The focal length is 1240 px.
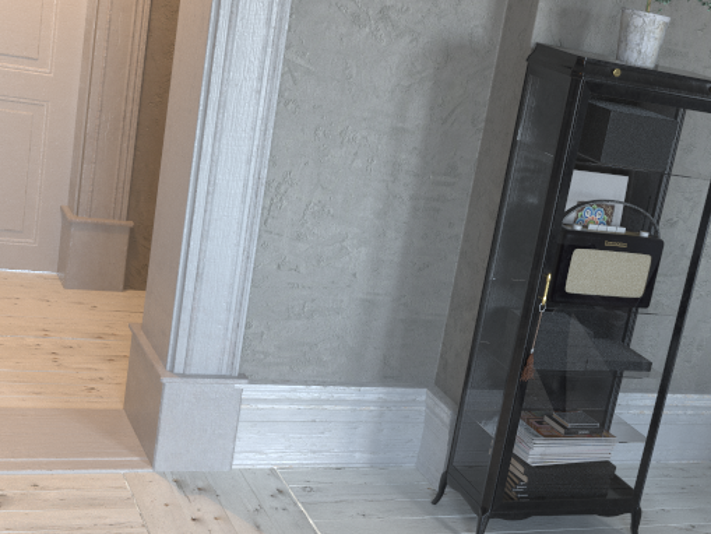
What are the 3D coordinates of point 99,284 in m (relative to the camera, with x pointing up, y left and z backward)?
(-0.08, 1.08, -5.52)

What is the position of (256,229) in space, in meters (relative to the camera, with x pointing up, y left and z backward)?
(0.11, 0.29, -3.76)

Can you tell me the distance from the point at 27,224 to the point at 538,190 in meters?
2.83

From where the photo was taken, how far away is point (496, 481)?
3.59 metres

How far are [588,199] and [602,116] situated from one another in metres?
0.23

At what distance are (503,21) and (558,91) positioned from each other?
0.55m

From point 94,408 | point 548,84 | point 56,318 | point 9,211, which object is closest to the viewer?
point 548,84

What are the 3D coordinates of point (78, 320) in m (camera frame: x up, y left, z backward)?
(-0.22, 1.08, -5.10)

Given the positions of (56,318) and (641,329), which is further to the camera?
(56,318)

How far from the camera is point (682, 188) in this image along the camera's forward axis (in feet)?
11.5

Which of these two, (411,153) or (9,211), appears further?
(9,211)

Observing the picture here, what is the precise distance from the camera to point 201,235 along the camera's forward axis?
3.72 m

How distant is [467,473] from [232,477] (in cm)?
73

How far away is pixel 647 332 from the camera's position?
3623mm

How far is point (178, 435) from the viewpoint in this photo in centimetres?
384

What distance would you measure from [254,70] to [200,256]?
1.83 feet

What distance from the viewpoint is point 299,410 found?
3.98 m

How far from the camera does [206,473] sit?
3889 millimetres

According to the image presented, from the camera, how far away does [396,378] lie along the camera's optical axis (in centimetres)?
409

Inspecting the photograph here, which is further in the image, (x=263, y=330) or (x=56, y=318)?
(x=56, y=318)

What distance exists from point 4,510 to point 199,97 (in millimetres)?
1251

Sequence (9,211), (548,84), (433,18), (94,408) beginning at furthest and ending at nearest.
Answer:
(9,211), (94,408), (433,18), (548,84)

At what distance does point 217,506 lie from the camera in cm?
368
